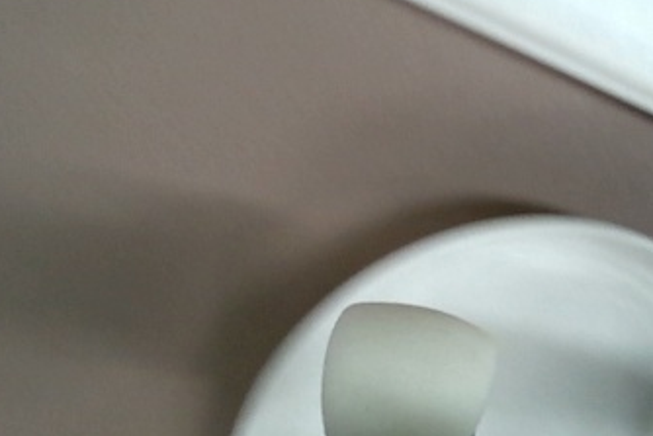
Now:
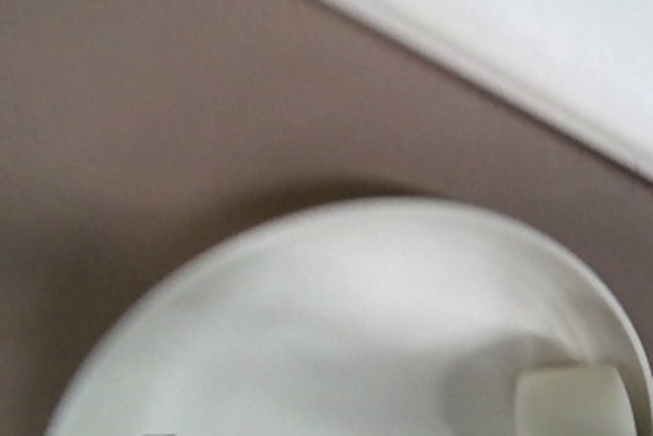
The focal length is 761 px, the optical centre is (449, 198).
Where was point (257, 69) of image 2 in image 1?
[389, 86]
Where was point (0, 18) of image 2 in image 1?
[167, 59]
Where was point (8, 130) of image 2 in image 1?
[177, 157]
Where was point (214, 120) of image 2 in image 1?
[353, 135]
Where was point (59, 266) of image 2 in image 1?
[224, 275]
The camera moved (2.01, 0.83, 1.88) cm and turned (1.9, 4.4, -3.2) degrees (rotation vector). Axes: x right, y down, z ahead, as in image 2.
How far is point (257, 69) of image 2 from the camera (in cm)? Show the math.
Same point in image 1: (389, 86)
Lens distortion: small
Corrected for the turn = (389, 86) rotated by (-1.9, -4.4, 3.2) degrees = (336, 106)
Parallax in x = 336 - 257 = 79 px
Pixels from centre = 336 - 449 = -113 px
Depth = (focal length * move right - pixels from centre * move ahead) / parallax = (761 * 2.01 - (-113) * 1.88) / 79 = (1529.61 - (-212.44)) / 79 = 1742.05 / 79 = 22.1 cm
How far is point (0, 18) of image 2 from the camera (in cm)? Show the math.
Same point in image 1: (167, 59)
Lens distortion: small
Corrected for the turn = (167, 59) rotated by (-1.9, -4.4, 3.2) degrees = (108, 63)
Parallax in x = 108 - 0 = 108 px
Pixels from centre = 108 - 449 = -341 px
Depth = (focal length * move right - pixels from centre * move ahead) / parallax = (761 * 2.01 - (-341) * 1.88) / 108 = (1529.61 - (-641.08)) / 108 = 2170.69 / 108 = 20.1 cm
